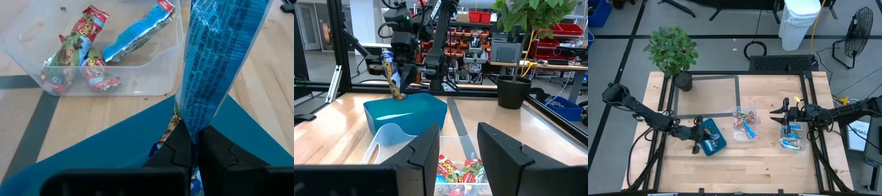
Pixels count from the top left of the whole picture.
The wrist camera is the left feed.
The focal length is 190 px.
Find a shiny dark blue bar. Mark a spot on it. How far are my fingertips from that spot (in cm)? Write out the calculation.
Where the fingertips would meet: at (190, 125), depth: about 11.0 cm
Shiny dark blue bar: at (218, 50), depth: about 6.9 cm
Ahead = object depth - fingertip depth = 6.9 - 11.0 = -4.1 cm
Right of the fingertips: about 0.7 cm
Down from the fingertips: about -3.4 cm
Distance = sqrt(ahead^2 + right^2 + down^2) = sqrt((-4.1)^2 + 0.7^2 + (-3.4)^2) = 5.4 cm
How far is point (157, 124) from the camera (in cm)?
17.4
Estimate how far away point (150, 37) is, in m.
0.286
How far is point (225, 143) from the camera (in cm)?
7.2
